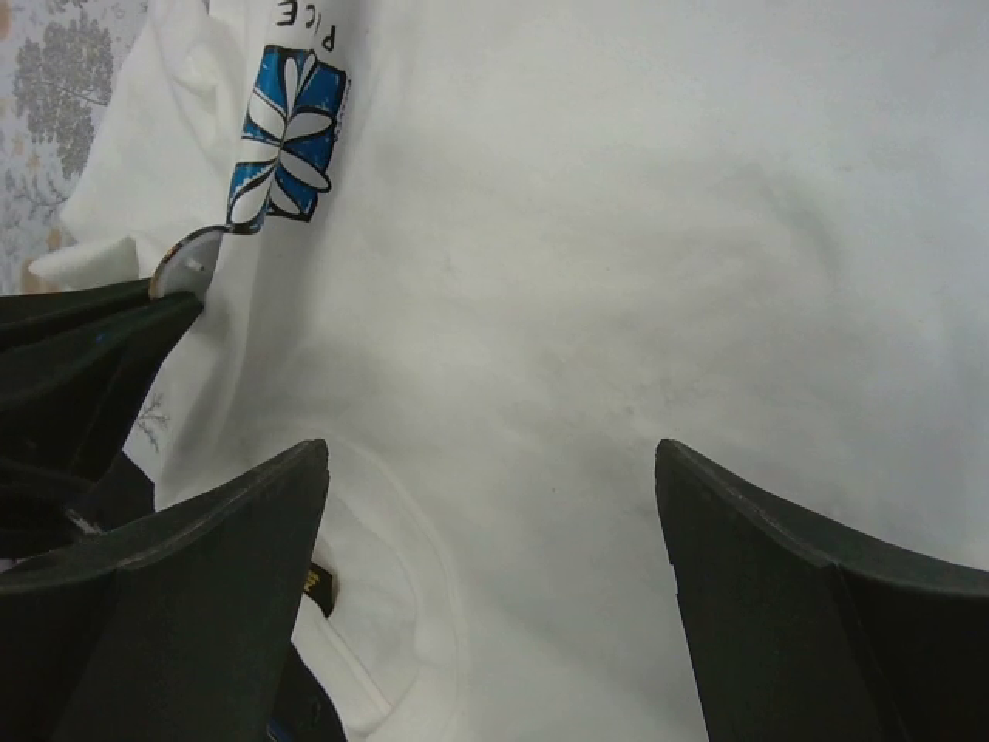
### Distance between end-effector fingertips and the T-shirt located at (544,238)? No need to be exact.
approx. 0.09 metres

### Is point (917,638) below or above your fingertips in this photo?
below

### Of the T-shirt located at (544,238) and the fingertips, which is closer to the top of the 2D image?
the T-shirt located at (544,238)

